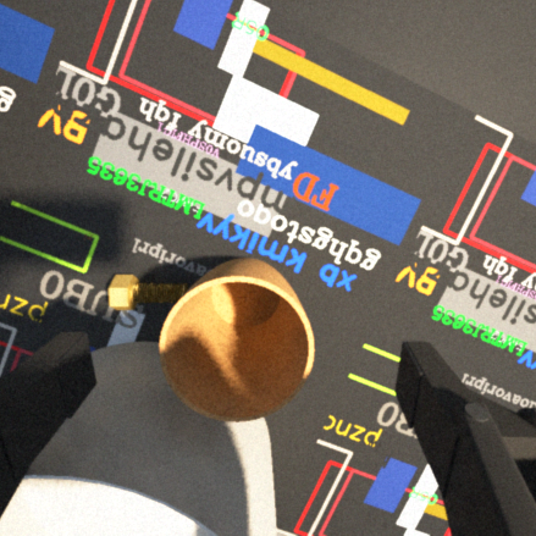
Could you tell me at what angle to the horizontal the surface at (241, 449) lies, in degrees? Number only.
89

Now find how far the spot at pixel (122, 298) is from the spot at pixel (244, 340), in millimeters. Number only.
61

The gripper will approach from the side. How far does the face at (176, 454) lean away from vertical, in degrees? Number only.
0

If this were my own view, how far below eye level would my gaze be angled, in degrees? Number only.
78

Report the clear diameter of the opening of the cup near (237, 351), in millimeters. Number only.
46

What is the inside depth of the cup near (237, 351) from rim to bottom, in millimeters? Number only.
63

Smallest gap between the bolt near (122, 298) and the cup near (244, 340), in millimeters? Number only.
10

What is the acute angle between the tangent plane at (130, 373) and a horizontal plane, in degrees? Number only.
89

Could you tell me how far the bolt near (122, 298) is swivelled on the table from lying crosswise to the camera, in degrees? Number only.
1

